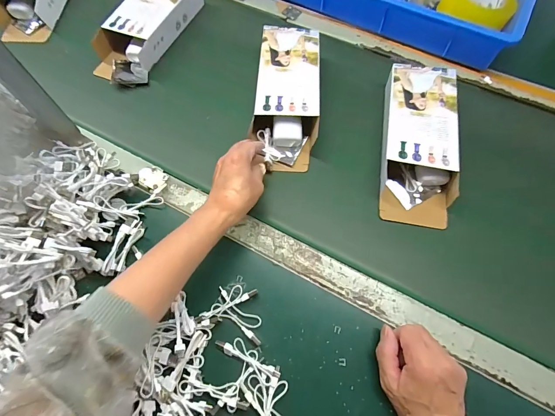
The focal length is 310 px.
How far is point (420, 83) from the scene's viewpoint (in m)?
0.481

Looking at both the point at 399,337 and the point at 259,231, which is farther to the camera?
the point at 259,231

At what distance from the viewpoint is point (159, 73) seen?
1.858 ft

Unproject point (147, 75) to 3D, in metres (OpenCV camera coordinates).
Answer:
(-0.233, -0.238, 0.560)

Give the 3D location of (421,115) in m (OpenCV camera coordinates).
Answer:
(0.211, -0.135, 0.456)

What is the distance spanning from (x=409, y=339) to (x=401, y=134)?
0.272 m

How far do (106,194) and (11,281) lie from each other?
145 mm

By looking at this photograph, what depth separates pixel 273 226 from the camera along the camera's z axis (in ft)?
1.452

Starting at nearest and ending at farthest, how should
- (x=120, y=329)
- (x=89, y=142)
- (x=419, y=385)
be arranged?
(x=120, y=329) < (x=419, y=385) < (x=89, y=142)

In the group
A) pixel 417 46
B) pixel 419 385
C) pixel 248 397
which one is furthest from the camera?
pixel 417 46

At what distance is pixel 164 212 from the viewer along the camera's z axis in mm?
454

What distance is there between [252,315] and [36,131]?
0.432 meters

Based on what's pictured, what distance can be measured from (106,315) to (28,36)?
63.4 cm

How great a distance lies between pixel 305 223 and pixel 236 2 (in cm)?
48.2

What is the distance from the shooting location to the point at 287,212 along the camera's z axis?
0.501 metres

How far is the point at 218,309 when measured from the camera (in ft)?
1.255

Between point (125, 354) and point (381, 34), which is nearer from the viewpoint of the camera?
point (125, 354)

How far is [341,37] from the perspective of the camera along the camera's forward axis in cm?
59.8

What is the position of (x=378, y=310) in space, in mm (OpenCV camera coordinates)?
(127, 129, 391)

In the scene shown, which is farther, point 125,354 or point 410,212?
point 410,212

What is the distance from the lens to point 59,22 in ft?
2.060

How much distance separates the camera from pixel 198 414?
1.098 feet

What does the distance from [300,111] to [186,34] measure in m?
0.306
